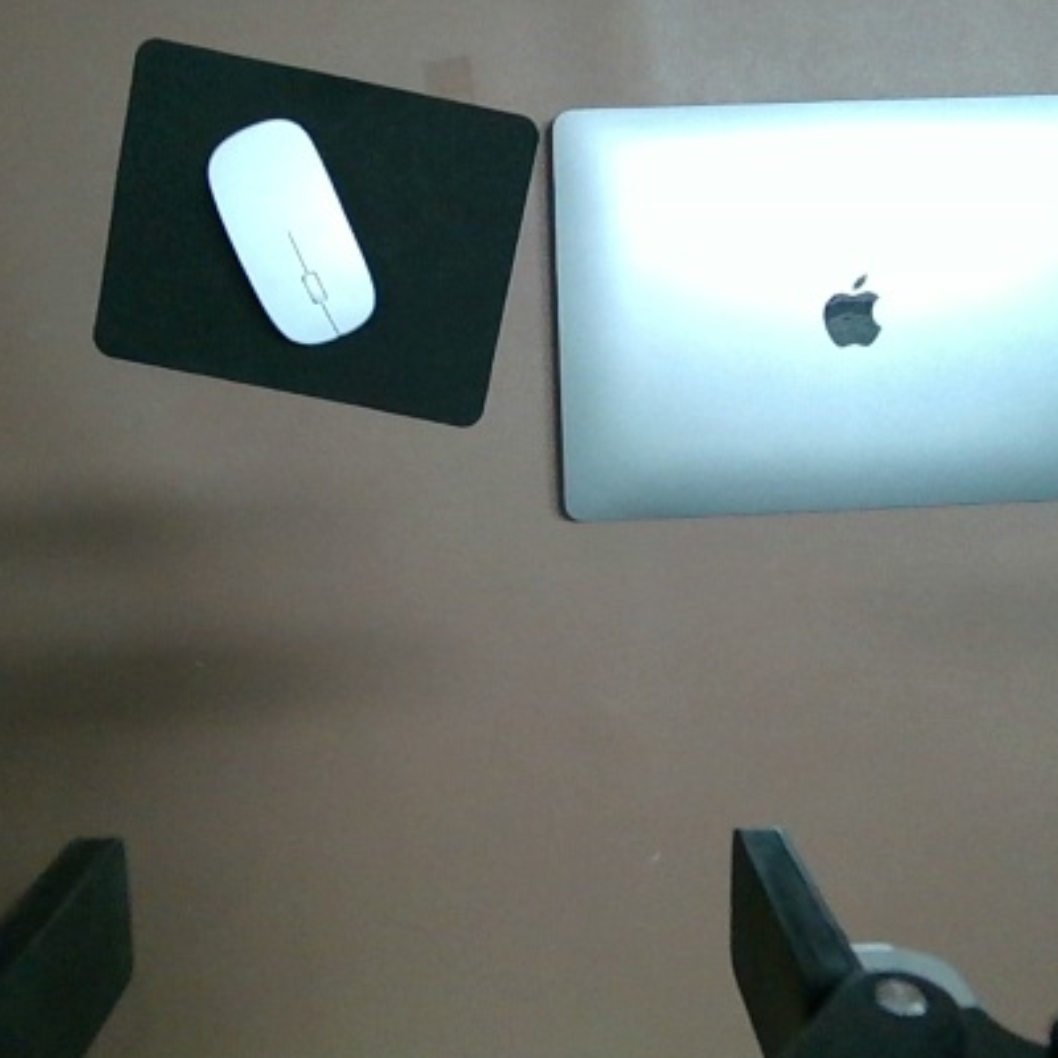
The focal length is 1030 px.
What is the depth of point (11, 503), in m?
0.545
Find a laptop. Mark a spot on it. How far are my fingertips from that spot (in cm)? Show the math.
Where the fingertips would meet: at (435, 856), depth ≈ 16.4 cm
Laptop: at (853, 305), depth ≈ 53.0 cm
Forward = object depth - fingertip depth = 53.0 - 16.4 = 36.6 cm
Right of the fingertips ≈ 19.3 cm
Down from the fingertips ≈ -14.7 cm
Distance = sqrt(forward^2 + right^2 + down^2) = sqrt(36.6^2 + 19.3^2 + (-14.7)^2) = 43.9 cm
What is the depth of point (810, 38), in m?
0.517
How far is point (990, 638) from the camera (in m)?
0.567
